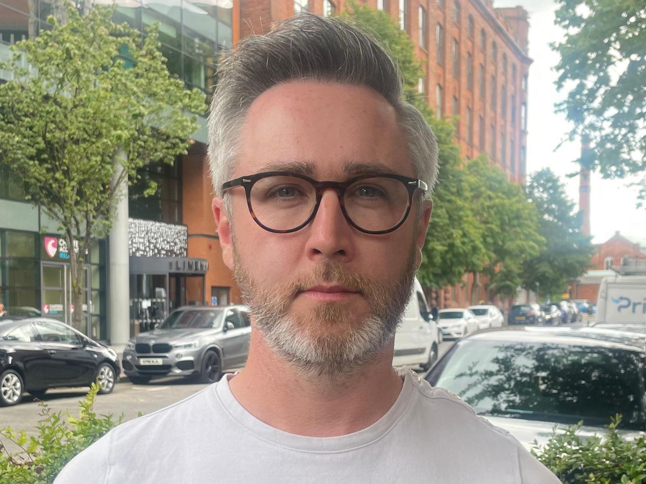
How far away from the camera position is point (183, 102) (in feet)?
61.3

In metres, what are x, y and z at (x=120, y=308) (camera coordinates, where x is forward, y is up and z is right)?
(25.50, -2.05, -6.27)

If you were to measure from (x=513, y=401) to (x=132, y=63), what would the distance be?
21.3 metres

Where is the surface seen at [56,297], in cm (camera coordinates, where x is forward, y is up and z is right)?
(2426, -164, -786)

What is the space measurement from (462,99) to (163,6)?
33954mm

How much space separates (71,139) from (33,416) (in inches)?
295

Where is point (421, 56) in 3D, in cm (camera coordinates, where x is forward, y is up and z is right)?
(4706, 1061, 562)

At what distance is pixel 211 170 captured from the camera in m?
1.67

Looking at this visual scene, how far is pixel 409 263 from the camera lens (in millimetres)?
1471

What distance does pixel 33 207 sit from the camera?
17.7 metres

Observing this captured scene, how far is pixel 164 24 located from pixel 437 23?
28.1m

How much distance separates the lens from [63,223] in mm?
17970

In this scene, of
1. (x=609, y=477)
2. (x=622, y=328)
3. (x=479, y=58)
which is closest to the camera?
(x=609, y=477)

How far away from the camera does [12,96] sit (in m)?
17.1

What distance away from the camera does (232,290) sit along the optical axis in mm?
31154

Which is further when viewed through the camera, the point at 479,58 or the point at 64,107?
the point at 479,58

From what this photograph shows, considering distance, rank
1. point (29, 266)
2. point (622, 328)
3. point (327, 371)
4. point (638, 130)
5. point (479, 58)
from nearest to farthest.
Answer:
point (327, 371) → point (622, 328) → point (638, 130) → point (29, 266) → point (479, 58)

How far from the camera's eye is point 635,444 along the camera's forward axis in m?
3.98

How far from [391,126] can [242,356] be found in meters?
15.9

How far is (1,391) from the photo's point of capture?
12.5 meters

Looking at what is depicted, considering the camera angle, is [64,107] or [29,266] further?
[29,266]

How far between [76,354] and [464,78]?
46127 millimetres

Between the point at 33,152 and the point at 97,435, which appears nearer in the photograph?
the point at 97,435
